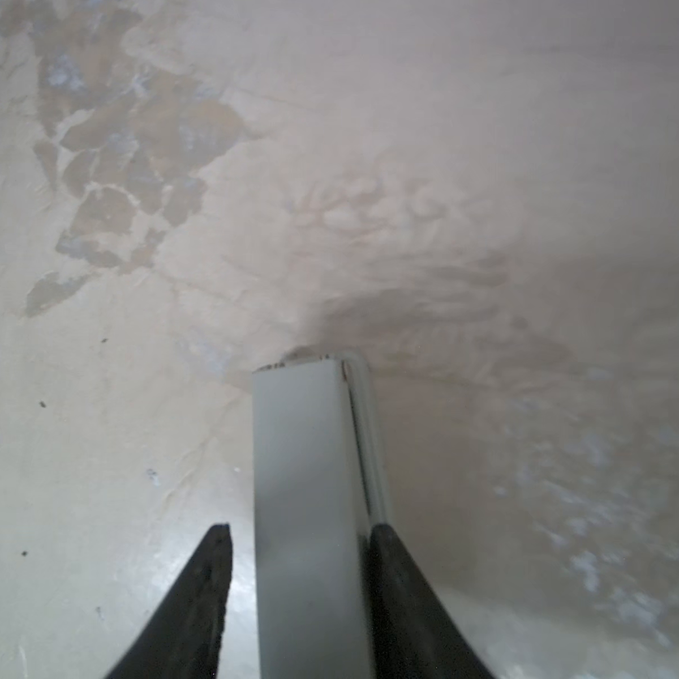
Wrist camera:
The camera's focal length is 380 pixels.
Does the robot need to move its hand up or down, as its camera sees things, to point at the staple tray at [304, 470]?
up

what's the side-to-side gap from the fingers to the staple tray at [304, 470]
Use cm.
right: 0.2 centimeters

